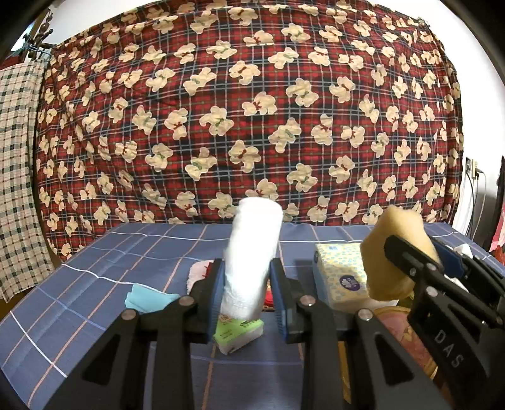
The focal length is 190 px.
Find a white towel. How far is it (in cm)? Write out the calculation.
Location: (249, 252)
Edge pixels: (224, 251), (269, 262)
Apparent span = √((269 − 224)² + (262 − 251)²) = 46 px
True span ≈ 2.8 cm
Depth = focal length × true span ÷ apparent span = 190 × 2.8 ÷ 46 = 11.6 cm
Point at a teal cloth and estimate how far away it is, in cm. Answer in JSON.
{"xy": [144, 299], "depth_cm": 19.3}
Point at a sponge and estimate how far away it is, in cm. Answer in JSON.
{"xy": [386, 282], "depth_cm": 10.9}
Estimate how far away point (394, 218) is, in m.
0.117
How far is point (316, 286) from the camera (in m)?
0.246
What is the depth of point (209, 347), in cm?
16.3
